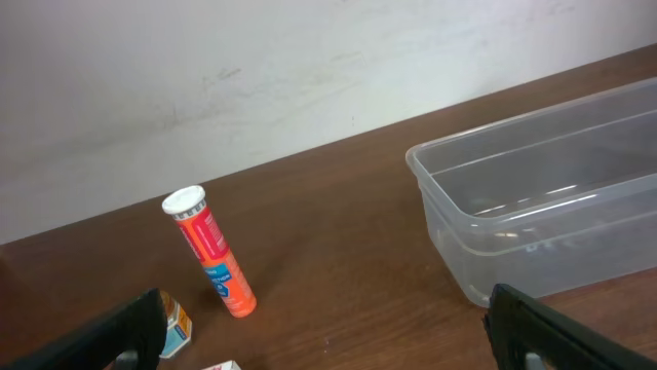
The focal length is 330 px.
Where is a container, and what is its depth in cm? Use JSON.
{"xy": [537, 181], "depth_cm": 34.7}
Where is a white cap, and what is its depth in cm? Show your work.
Position in the image: (188, 196)
Edge pixels: (163, 210), (203, 189)
Size in pixels = sqrt((203 - 163)^2 + (210 - 189)^2) = 45 px
Real size ≈ 3.3 cm
Distance from the camera = focal length * real size / size in pixels = 330 * 3.3 / 45 = 24.2 cm
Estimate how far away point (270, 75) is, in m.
0.565
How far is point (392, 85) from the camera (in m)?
0.609
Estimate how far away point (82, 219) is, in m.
0.626
